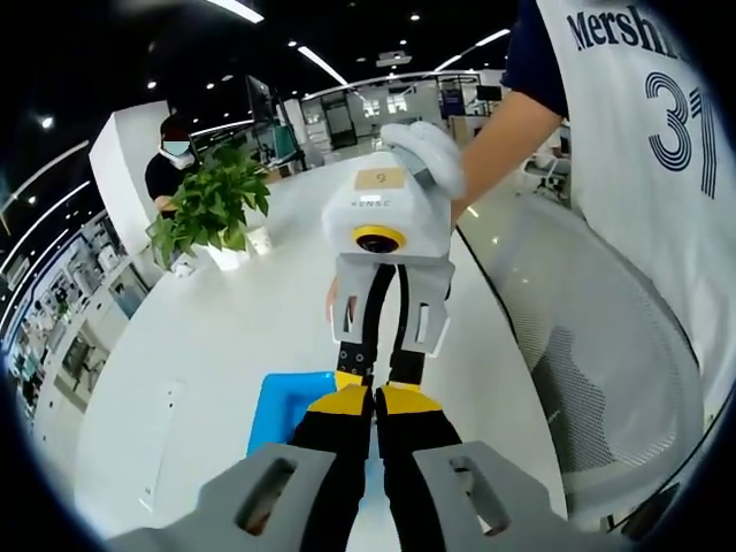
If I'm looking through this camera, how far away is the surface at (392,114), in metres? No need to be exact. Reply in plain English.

The surface at (392,114) has a depth from the camera of 4.84 metres.

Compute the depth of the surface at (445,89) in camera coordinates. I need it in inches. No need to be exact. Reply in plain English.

From the lens, the surface at (445,89) is about 164 inches away.

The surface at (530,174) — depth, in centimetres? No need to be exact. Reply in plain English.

The z-distance from the camera to the surface at (530,174) is 185 centimetres.

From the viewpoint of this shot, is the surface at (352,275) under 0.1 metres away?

No

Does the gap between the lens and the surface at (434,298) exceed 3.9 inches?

Yes

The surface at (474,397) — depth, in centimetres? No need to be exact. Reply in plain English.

Seen from the camera, the surface at (474,397) lies at a depth of 24 centimetres.

